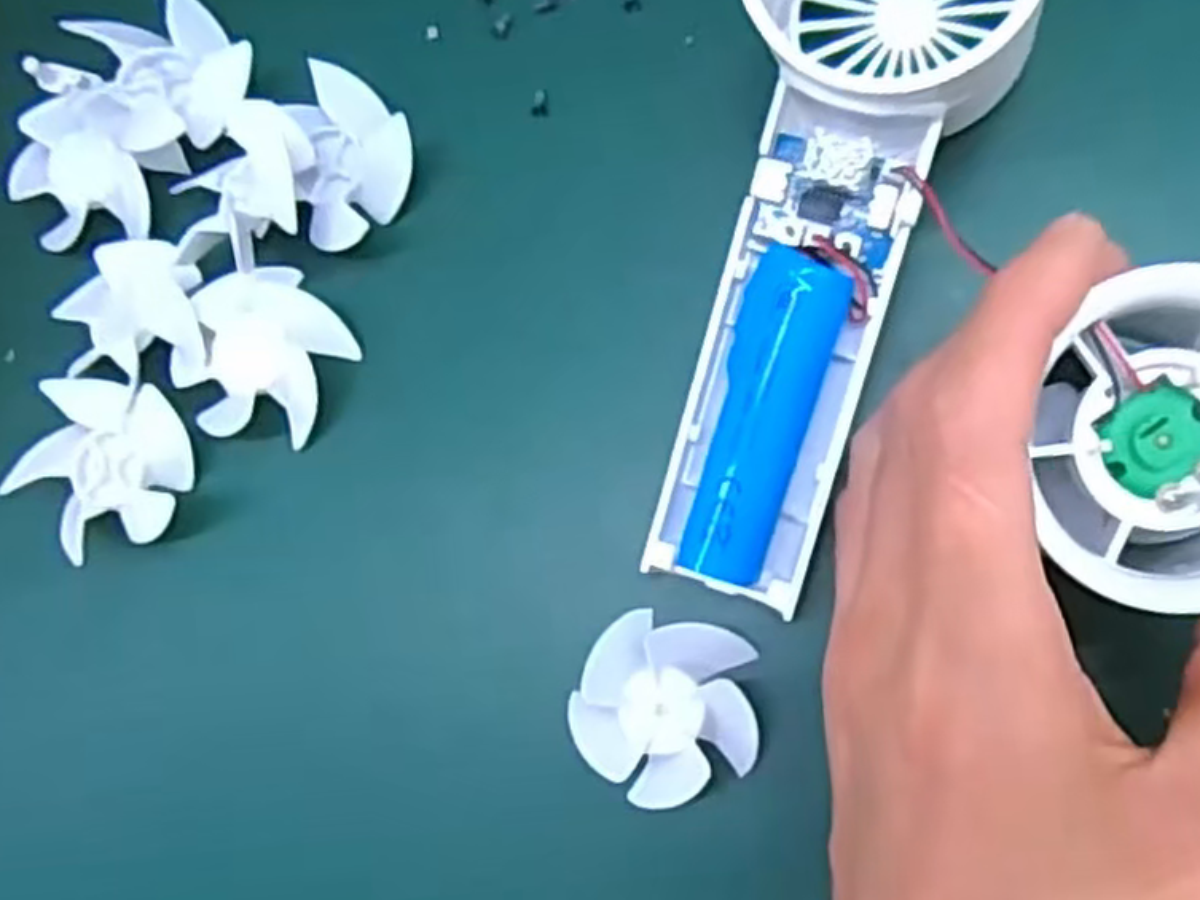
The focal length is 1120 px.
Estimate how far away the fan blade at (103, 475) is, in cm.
26.4
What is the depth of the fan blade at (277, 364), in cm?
26.2
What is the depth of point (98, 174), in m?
0.261
